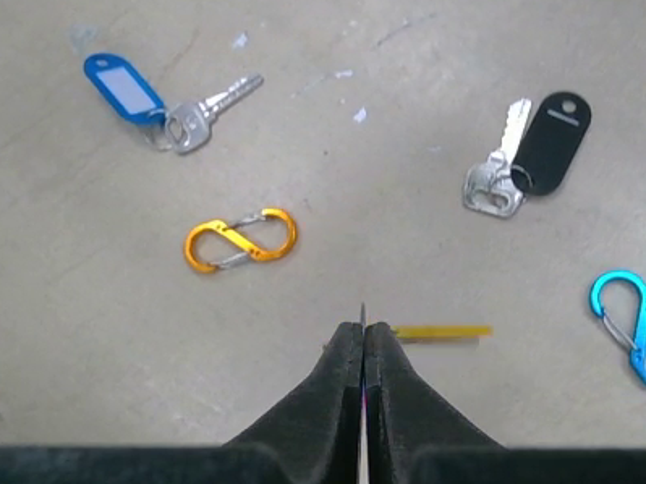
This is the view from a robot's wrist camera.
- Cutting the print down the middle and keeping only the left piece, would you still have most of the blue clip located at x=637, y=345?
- no
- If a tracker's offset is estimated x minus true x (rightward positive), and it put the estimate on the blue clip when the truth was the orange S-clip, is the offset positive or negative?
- positive
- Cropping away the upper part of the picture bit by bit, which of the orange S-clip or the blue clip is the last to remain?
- the blue clip
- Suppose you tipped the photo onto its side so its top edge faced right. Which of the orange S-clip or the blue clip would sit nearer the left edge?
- the blue clip
